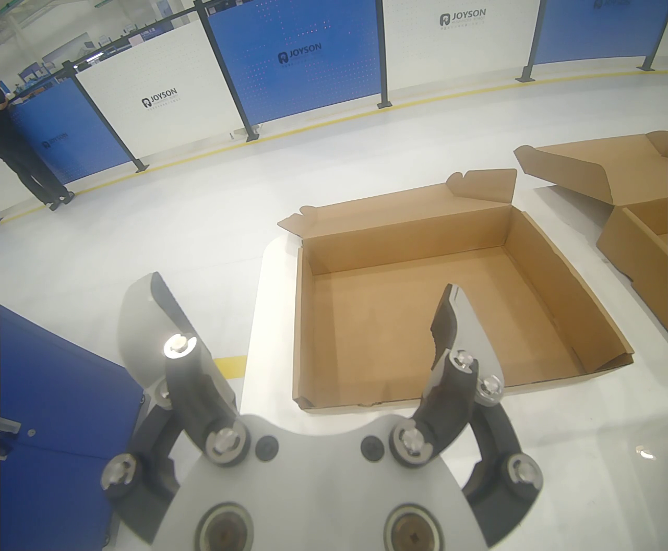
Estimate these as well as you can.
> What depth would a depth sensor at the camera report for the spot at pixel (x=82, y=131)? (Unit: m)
about 2.7 metres
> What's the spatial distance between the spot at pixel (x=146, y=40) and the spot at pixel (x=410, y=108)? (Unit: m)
about 2.6 metres
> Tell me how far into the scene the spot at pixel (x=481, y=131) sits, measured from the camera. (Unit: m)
about 2.0 metres
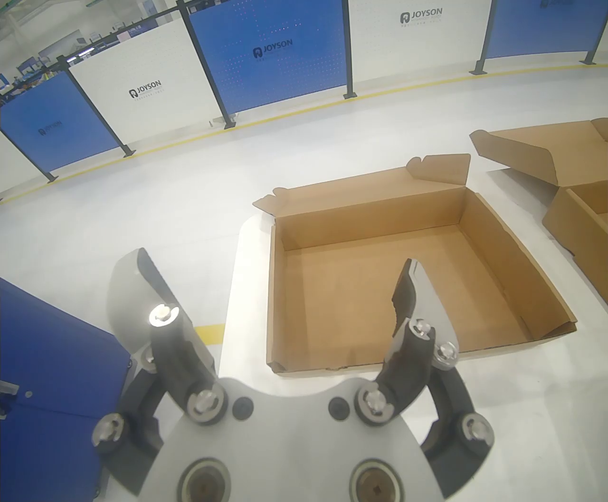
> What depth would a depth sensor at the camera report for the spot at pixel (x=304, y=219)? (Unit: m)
about 0.4 metres
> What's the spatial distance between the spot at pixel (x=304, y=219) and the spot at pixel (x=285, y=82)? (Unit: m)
about 2.9 metres
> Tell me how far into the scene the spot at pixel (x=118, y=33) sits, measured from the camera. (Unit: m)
about 2.1 metres
